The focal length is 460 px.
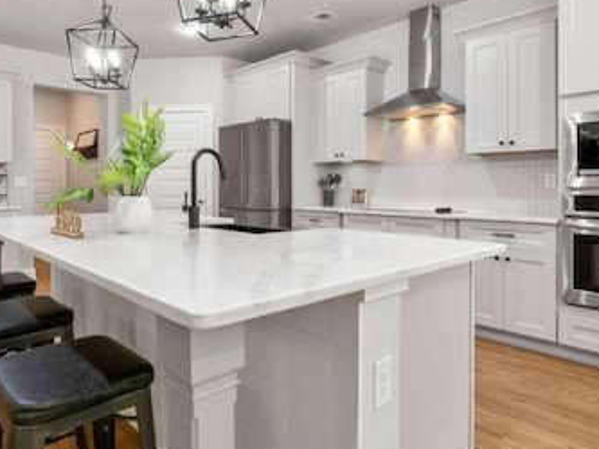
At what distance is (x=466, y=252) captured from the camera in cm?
154

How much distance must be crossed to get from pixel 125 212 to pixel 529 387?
2437 millimetres

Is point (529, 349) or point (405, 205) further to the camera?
point (405, 205)

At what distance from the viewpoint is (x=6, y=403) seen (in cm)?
100

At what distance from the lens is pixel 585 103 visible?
10.2 feet

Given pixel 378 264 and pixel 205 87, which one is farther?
pixel 205 87

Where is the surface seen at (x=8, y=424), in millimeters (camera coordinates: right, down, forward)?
(-660, 450, 1009)

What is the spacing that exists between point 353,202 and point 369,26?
1.83 meters

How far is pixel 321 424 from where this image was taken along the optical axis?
131cm

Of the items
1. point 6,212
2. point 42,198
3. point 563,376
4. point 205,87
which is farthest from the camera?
point 42,198

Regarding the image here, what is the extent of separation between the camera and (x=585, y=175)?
10.3 feet

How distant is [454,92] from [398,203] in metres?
1.16

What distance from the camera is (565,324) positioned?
130 inches

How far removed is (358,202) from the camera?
198 inches

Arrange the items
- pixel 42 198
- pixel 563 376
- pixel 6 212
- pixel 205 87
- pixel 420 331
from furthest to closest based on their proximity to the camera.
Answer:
pixel 42 198 → pixel 205 87 → pixel 6 212 → pixel 563 376 → pixel 420 331

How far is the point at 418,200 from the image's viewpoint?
4655 millimetres

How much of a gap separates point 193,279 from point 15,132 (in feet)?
16.5

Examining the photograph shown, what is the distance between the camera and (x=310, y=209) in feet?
15.6

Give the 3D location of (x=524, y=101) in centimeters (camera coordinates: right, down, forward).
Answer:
(162, -93, 362)

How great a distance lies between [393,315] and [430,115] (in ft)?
11.8

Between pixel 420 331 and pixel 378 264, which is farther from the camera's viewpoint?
pixel 420 331

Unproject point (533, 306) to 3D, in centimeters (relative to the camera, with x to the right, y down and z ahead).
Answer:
(154, 53, 344)

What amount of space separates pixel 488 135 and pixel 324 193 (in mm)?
1907
